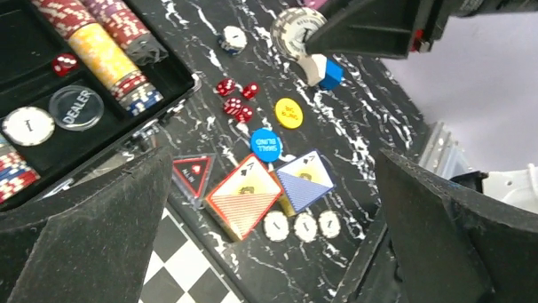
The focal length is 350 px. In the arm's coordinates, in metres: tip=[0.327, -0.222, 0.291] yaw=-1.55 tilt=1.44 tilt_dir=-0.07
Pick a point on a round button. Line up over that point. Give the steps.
Round button: pixel (288, 112)
Where the gripper would land: (120, 249)
Gap right in the picture ≈ 0.202 m
Gap up in the picture ≈ 0.224 m
Picture right, in the arm's axes = (cos(yaw), sin(yaw)) = (cos(-1.55), sin(-1.55)) = (0.021, -1.000)
Picture up, in the arm's axes = (-sin(yaw), cos(yaw)) = (1.000, 0.021)
Move = gap right × picture right + gap up × picture up = 0.202 × (0.021, -1.000) + 0.224 × (1.000, 0.021) = (0.228, -0.197) m
Goal = tip + move = (0.327, -0.222) + (0.228, -0.197) = (0.555, -0.419) m
Length of the move = √(0.228² + (-0.197)²) = 0.301 m
Lined up before moving (within 0.02 m)? 0.301 ≥ 0.02, so no
